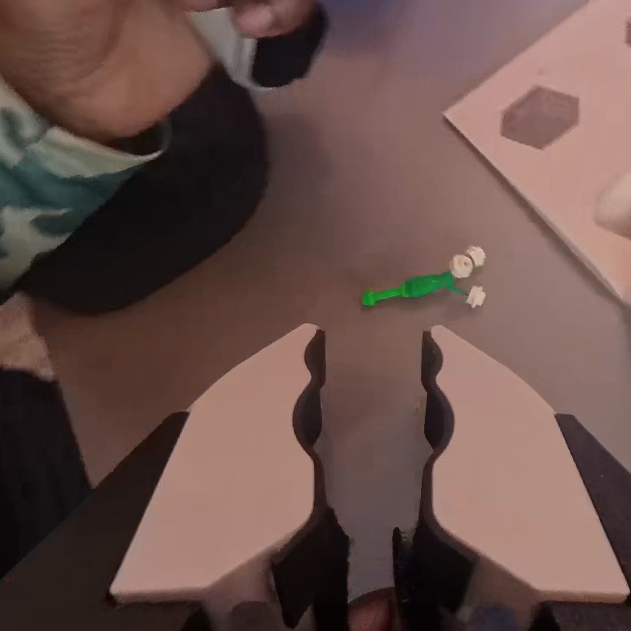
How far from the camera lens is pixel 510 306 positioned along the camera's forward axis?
15.6cm

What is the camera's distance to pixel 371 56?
21.4 centimetres

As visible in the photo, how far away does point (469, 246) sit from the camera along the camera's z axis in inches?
6.66

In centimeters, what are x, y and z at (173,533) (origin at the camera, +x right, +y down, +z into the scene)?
(-2.1, 3.3, 7.1)

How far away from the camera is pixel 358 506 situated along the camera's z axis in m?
0.155

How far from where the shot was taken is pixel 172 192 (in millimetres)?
213

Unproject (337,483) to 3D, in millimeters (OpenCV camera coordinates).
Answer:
(9, 60, 161)

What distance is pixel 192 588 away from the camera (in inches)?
2.46

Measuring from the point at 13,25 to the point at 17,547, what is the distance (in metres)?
0.175

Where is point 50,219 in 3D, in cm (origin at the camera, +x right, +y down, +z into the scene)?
(-9.8, -3.4, 20.0)

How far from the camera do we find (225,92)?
0.732 ft

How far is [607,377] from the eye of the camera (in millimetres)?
137

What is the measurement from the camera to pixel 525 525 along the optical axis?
0.065 meters

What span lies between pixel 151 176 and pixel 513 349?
0.540ft
